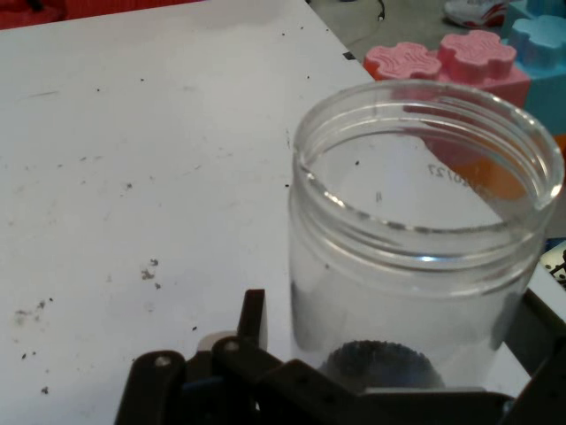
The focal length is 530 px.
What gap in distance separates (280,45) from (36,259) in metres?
0.341

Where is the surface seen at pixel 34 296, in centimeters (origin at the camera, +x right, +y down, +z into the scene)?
(-15.2, 5.1, 33.3)

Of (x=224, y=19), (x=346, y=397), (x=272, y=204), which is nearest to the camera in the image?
(x=346, y=397)

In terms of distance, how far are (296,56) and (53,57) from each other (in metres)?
0.255

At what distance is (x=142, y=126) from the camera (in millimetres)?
466

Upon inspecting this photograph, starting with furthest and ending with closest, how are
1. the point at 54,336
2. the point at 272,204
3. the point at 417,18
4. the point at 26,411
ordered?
1. the point at 417,18
2. the point at 272,204
3. the point at 54,336
4. the point at 26,411

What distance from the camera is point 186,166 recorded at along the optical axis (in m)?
0.423

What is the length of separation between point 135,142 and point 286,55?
7.71 inches

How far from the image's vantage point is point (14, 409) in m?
0.279

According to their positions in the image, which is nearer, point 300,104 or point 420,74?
point 300,104

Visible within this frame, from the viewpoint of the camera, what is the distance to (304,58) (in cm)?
54.7

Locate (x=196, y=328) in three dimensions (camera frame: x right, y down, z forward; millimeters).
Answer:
(-50, 66, 312)

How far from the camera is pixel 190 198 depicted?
0.395m

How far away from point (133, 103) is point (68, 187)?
0.121 metres

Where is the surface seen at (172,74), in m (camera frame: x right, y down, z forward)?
(-0.109, -0.138, 0.531)

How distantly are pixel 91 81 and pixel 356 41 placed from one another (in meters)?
1.443

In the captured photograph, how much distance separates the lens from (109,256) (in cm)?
35.6

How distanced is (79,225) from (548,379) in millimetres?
334

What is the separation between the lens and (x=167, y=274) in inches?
13.48

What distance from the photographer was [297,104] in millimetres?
486

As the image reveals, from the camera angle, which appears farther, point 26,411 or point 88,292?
point 88,292

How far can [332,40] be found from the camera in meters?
0.579

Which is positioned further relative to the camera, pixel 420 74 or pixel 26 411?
pixel 420 74
